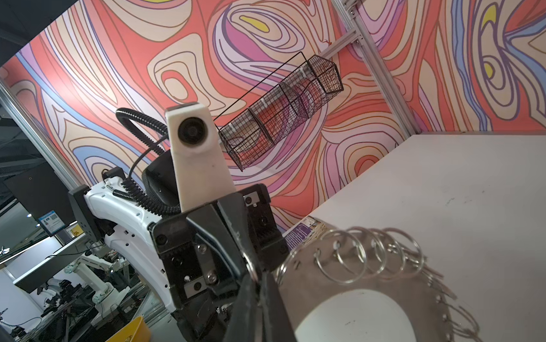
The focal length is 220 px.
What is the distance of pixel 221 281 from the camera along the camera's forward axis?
16.4cm

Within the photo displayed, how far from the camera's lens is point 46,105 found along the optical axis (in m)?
0.60

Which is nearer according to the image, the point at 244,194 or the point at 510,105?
the point at 244,194

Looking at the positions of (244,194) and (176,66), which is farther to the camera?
(176,66)

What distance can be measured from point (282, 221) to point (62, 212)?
77.7 centimetres

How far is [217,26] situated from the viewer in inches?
25.48

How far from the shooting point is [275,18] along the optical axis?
672mm

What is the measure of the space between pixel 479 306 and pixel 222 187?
352mm

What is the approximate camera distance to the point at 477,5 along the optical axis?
444 millimetres

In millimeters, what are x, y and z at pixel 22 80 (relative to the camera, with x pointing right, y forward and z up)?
(-754, 581, 254)

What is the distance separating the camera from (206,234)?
0.14 meters

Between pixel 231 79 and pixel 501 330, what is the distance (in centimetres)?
71.5

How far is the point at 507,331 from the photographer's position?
26.6 centimetres

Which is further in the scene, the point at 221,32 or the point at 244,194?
the point at 221,32

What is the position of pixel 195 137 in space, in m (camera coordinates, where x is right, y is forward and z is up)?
(-0.062, 0.166, 0.025)

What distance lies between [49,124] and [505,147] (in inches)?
46.38

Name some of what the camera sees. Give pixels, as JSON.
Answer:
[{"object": "split ring", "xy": [251, 267]}]

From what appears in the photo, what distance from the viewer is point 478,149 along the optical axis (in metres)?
0.52
